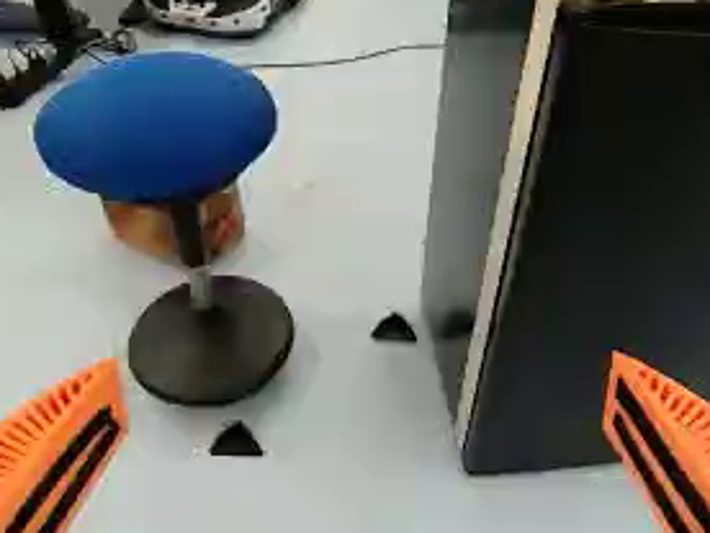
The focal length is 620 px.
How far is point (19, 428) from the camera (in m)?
0.142
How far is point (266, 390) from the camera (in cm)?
116.3
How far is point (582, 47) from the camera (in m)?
0.545
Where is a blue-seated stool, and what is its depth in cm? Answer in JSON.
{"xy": [155, 130], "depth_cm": 83.8}
